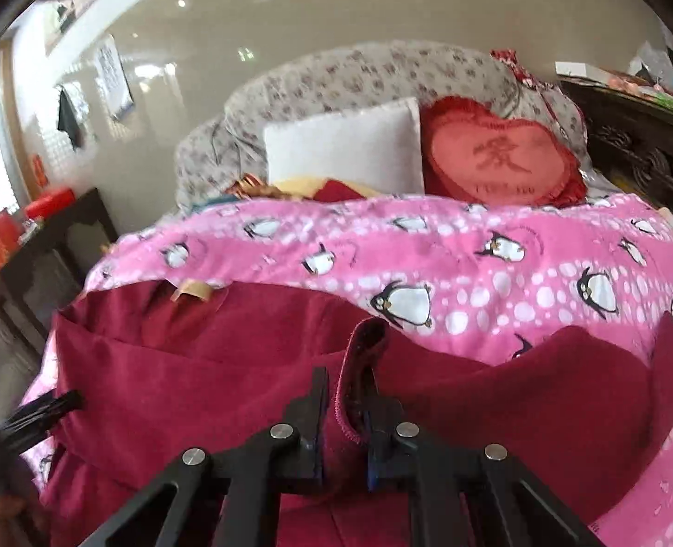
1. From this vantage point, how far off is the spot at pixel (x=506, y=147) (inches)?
21.8 inches.
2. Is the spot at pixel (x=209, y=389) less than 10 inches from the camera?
Yes.
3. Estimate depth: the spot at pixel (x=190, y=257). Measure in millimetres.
326 millimetres.
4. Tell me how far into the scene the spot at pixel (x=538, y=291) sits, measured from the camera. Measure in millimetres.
192 millimetres.
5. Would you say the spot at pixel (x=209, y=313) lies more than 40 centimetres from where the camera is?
No.
